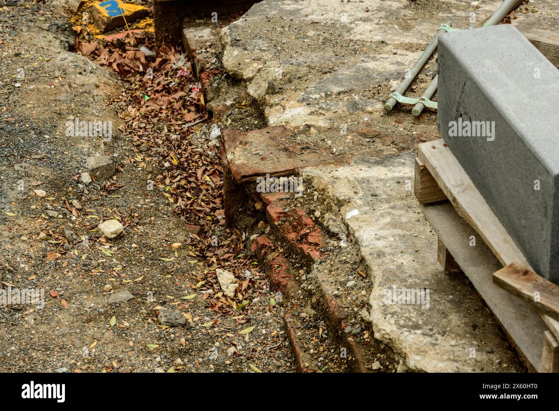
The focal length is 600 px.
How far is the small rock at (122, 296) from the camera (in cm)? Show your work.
Endpoints: (107, 302), (133, 295)
Physical size ≈ 15.3 cm
Size in pixels = √((133 - 107)² + (302 - 295)²) = 27 px
Depth = focal length × physical size / size in pixels = 600 × 15.3 / 27 = 340.0 cm
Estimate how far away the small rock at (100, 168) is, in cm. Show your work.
Endpoints: (85, 167), (116, 167)
Physical size ≈ 23.8 cm
Size in pixels = 116 - 85 = 31 px
Depth = focal length × physical size / size in pixels = 600 × 23.8 / 31 = 460.6 cm
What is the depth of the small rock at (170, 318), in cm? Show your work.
Endpoints: (157, 315), (187, 320)
Physical size ≈ 16.9 cm
Size in pixels = √((187 - 157)² + (320 - 315)²) = 30 px
Depth = focal length × physical size / size in pixels = 600 × 16.9 / 30 = 338.0 cm
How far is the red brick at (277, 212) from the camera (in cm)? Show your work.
Endpoints: (276, 201), (276, 224)
Physical size ≈ 14.0 cm
Size in pixels = 224 - 201 = 23 px
Depth = focal length × physical size / size in pixels = 600 × 14.0 / 23 = 365.2 cm
